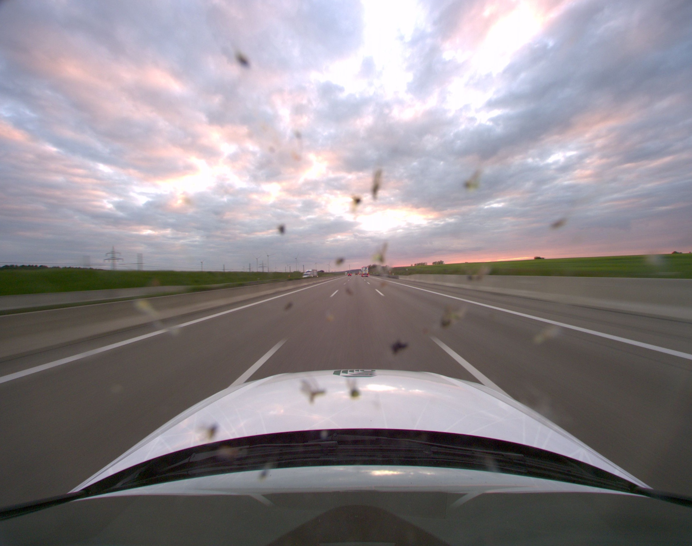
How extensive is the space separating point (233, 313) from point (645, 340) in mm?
11494

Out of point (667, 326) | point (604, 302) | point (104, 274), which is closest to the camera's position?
point (667, 326)

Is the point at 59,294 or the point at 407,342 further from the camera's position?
the point at 59,294

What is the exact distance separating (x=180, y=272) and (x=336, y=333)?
50.0 meters

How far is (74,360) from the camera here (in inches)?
182

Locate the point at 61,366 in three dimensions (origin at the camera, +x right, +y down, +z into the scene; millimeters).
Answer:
(-4832, 1574, 4317)

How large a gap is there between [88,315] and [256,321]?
396 cm

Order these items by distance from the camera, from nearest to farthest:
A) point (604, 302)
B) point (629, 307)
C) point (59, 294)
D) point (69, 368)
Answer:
point (69, 368)
point (629, 307)
point (604, 302)
point (59, 294)

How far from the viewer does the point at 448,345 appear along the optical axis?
5.21 m

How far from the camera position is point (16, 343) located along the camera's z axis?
4.96 metres

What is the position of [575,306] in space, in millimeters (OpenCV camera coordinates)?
(8753, 1356, 10105)

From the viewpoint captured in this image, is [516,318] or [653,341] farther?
[516,318]

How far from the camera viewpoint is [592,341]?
5244mm

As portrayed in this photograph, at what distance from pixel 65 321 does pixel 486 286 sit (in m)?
20.4

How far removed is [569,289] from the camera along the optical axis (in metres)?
11.3

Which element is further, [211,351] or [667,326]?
[667,326]

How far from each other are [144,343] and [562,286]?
604 inches

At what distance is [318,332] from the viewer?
6403 mm

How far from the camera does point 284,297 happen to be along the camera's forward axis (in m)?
16.2

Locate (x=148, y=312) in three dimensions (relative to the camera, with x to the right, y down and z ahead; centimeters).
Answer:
(-641, 130, 821)

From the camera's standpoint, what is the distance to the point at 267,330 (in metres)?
6.80

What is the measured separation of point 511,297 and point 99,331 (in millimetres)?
16803

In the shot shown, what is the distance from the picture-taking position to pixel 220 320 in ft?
27.8
